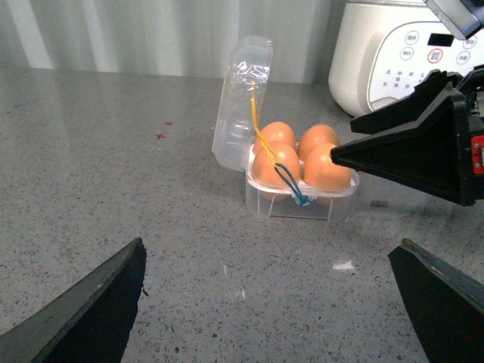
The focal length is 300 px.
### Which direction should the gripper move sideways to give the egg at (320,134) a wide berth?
left

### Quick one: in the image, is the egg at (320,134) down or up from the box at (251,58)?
down

